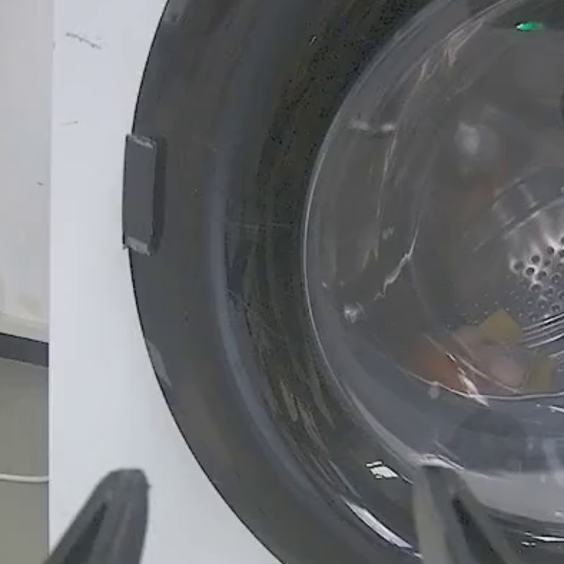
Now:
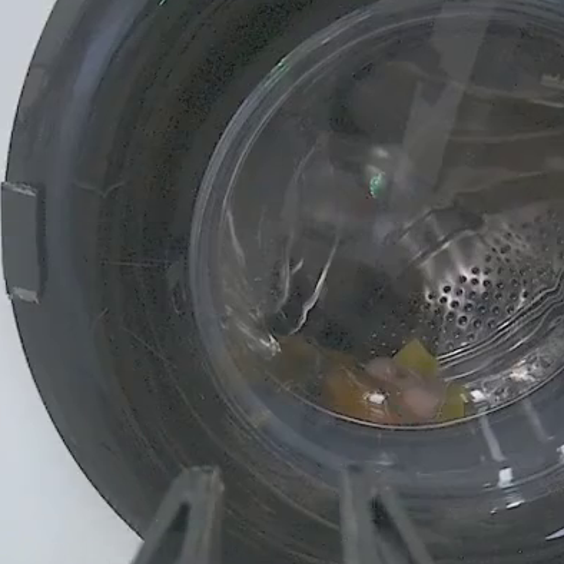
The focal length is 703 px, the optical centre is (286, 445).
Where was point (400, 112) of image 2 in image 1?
[523, 70]
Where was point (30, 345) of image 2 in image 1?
[142, 298]
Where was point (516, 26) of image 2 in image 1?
out of view
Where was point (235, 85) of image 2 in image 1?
[360, 40]
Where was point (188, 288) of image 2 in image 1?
[296, 246]
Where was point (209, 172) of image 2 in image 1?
[326, 129]
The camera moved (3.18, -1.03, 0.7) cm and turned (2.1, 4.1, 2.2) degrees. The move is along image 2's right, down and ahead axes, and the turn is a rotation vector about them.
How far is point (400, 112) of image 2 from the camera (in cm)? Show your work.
In image 1: (523, 70)
Lens distortion: too large to triangulate
Depth ≈ 38.7 cm
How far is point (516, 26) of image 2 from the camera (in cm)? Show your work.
In image 1: out of view, so can't triangulate
Depth ≈ 34.1 cm
